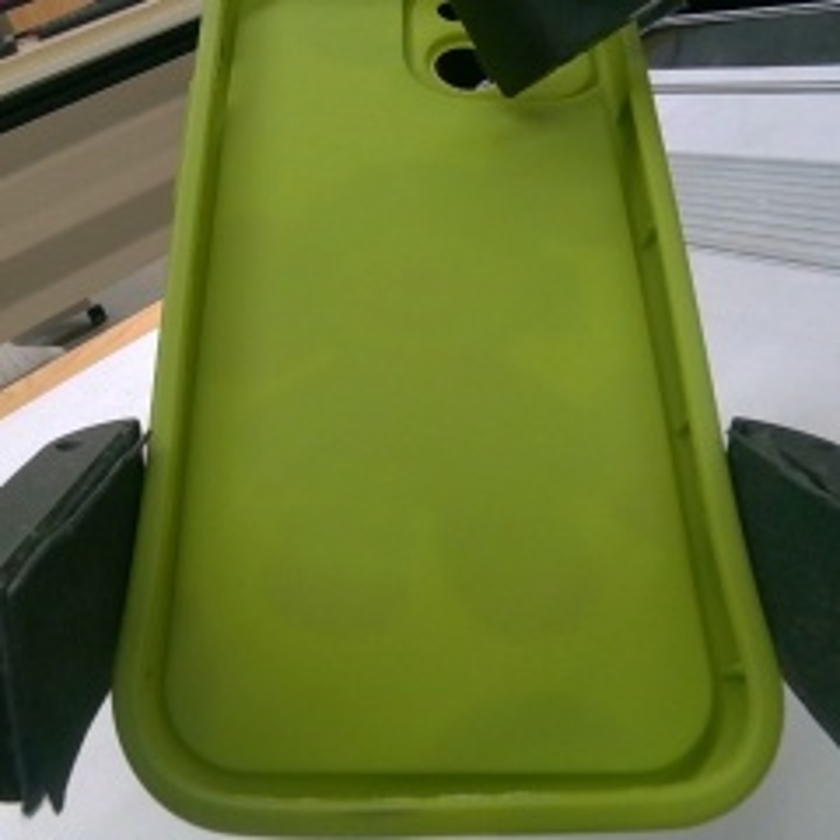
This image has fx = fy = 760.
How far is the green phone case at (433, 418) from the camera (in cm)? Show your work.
Actual size ≈ 6.8 cm
Endpoints: (152, 418), (715, 418)
Size in pixels = 715 - 152 = 563 px
Depth = focal length * actual size / size in pixels = 760 * 6.8 / 563 = 9.2 cm
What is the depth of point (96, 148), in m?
1.381
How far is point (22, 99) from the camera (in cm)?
101.1
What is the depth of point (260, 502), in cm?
9.2
